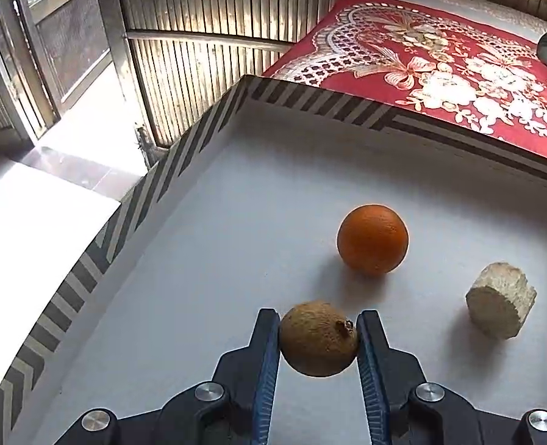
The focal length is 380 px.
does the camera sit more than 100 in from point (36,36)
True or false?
false
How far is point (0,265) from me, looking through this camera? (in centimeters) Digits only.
113.3
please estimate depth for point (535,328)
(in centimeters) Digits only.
15.0
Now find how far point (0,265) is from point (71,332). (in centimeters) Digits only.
136.3
